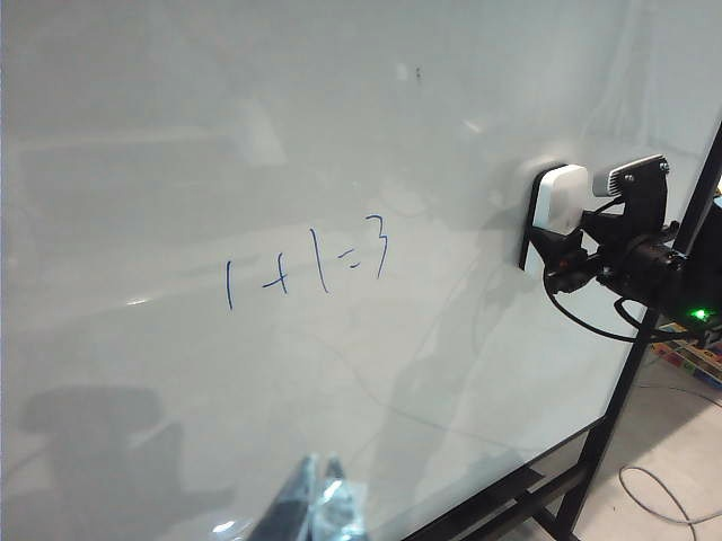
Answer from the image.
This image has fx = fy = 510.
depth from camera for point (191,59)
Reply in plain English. About 30.0 centimetres from the camera.
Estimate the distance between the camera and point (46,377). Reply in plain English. 32.8 centimetres from the camera.
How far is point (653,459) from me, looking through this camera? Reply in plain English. 159.9 centimetres.
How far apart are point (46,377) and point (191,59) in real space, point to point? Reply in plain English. Somewhere around 21.8 centimetres.
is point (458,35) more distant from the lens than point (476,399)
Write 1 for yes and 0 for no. 0
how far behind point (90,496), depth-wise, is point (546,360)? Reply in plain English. I'd say 33.2 centimetres.
